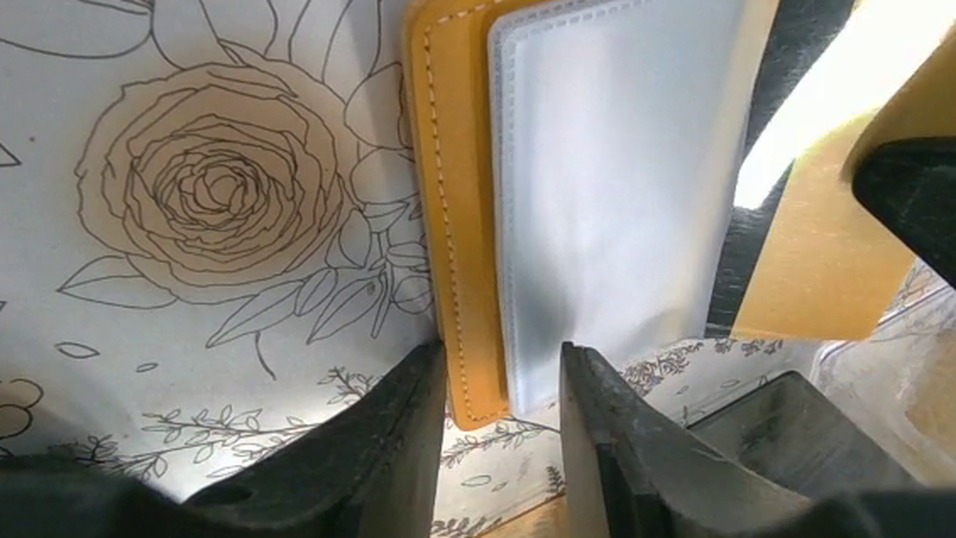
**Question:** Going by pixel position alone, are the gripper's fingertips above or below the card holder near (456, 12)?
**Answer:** below

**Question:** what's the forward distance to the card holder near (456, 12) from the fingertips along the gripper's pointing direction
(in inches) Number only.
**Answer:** 0.4

